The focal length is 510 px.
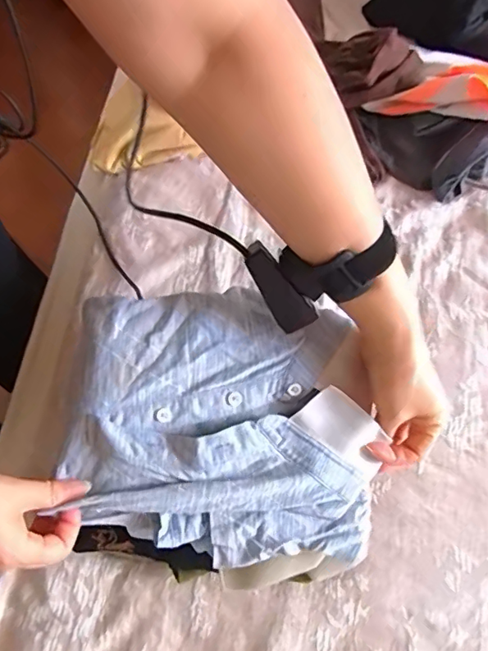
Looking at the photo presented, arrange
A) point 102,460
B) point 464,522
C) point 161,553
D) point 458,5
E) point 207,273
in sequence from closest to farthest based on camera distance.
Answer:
point 102,460
point 161,553
point 464,522
point 207,273
point 458,5

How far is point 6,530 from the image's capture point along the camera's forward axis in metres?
0.32

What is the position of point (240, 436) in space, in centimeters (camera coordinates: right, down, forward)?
(-0.3, 8.6, 38.1)

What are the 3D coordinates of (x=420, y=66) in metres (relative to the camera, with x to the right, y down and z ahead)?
(0.200, -0.291, 0.612)

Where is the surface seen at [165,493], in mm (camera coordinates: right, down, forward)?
(-59, 127, 366)

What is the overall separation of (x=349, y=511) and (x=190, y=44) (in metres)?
0.34

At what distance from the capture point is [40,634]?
0.44 meters

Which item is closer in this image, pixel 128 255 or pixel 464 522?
pixel 464 522

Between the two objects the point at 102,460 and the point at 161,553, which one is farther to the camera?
the point at 161,553

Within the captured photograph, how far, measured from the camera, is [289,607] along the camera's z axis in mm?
450

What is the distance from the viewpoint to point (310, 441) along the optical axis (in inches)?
15.51

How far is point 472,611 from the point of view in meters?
0.45

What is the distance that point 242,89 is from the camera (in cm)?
27.7

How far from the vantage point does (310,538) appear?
39.3 cm

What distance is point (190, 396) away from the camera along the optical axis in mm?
387

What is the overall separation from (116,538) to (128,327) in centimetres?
18.7

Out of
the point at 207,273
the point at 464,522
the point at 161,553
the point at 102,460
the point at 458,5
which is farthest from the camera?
the point at 458,5

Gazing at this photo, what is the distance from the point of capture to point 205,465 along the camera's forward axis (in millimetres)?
371

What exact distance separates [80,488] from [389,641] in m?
0.31

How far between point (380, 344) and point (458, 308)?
235 mm

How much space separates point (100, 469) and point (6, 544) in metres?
0.08

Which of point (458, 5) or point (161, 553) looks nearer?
point (161, 553)

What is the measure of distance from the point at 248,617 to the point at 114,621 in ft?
0.41
